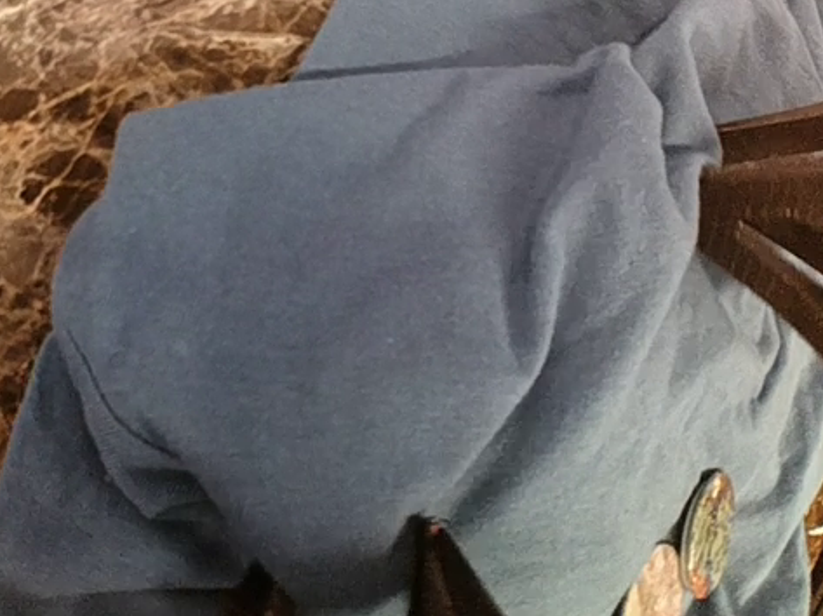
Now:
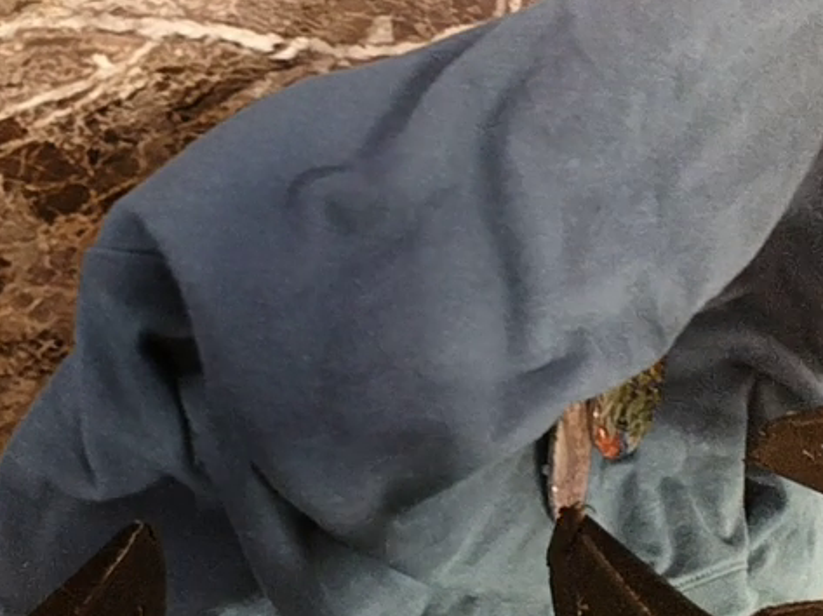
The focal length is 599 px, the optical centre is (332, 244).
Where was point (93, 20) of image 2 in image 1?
out of view
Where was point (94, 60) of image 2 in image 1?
out of view
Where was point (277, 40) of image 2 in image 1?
out of view
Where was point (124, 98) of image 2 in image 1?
out of view
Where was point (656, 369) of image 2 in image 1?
hidden
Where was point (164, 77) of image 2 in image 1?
out of view
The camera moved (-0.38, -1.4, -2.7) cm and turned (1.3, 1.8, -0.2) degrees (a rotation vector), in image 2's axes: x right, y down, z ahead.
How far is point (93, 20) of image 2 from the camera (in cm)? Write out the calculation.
Match in image 1: out of view, so can't triangulate
Depth by eye ≈ 13.3 cm
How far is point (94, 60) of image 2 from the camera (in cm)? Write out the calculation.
Match in image 1: out of view, so can't triangulate
Depth by eye ≈ 13.3 cm
